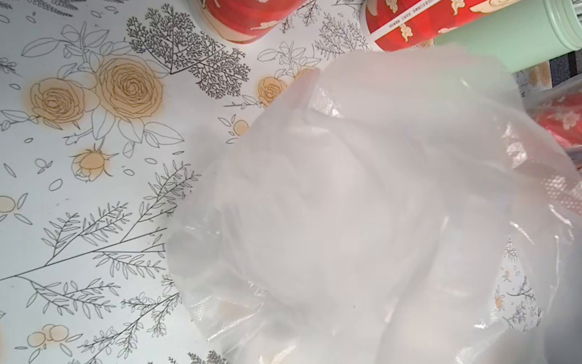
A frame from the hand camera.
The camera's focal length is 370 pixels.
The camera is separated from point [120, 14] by 11.5 in.
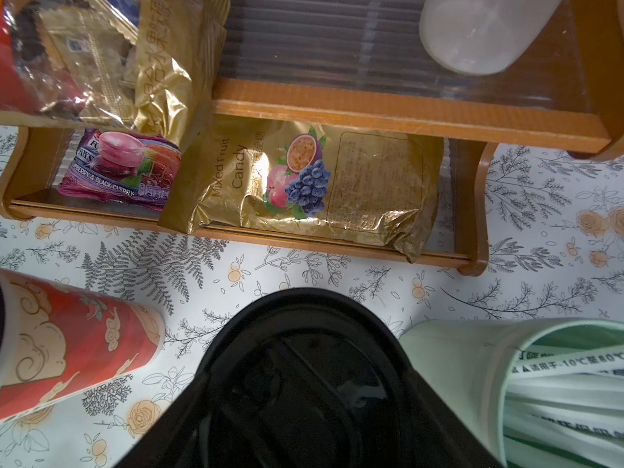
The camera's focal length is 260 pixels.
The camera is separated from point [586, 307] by 11.0 in.
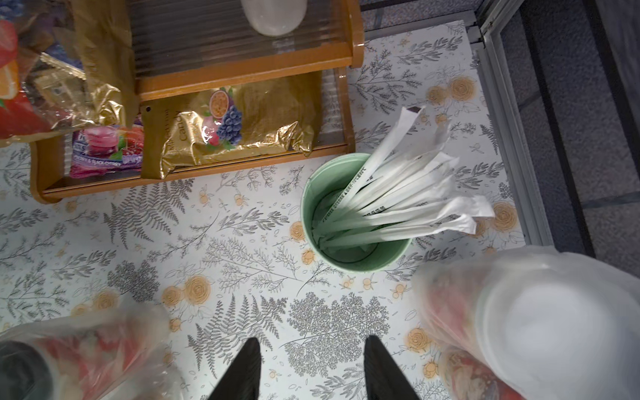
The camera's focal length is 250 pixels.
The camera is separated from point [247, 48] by 10.2 in.
